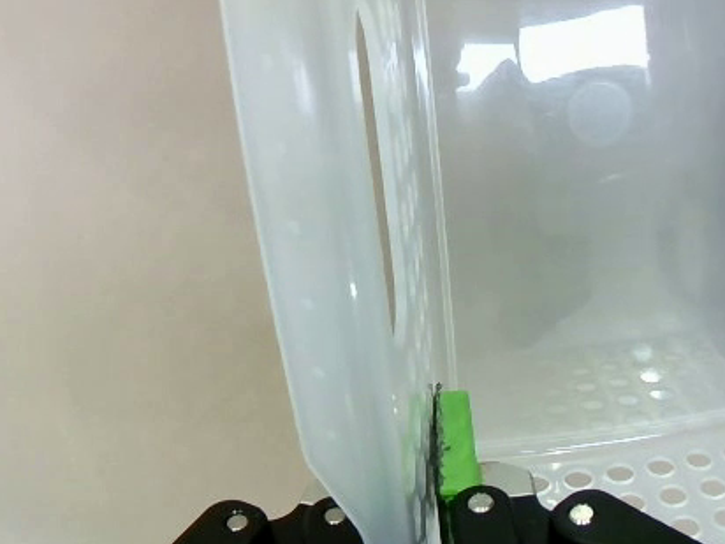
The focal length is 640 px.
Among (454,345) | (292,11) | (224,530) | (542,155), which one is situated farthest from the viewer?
(454,345)

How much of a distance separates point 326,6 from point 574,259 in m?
0.144

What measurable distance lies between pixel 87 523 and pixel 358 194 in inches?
10.39

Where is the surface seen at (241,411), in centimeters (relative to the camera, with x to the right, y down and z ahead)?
(-4.2, 4.9, 21.7)

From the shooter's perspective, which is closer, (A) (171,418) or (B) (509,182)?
(B) (509,182)

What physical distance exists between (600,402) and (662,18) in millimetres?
128

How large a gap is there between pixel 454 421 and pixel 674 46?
0.122 metres

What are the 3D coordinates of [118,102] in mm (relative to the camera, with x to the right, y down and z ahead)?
(-74, -50, 179)

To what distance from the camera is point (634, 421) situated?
208mm

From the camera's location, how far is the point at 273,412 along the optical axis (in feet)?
0.706

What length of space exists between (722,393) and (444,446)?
0.138 meters

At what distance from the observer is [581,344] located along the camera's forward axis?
20.4 centimetres

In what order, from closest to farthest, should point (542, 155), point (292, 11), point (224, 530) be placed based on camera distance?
point (292, 11), point (224, 530), point (542, 155)

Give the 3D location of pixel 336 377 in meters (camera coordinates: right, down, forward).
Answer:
(-0.003, 0.014, 0.083)

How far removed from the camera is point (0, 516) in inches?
11.26

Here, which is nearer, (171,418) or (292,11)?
(292,11)

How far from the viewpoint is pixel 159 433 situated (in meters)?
0.231

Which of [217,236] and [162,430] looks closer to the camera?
[217,236]

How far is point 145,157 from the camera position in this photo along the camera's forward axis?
18.5 centimetres

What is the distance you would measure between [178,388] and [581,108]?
0.163m

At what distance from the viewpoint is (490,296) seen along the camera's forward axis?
20.1 centimetres

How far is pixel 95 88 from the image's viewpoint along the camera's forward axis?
0.179m

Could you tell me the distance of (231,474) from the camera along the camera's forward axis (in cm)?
23.2
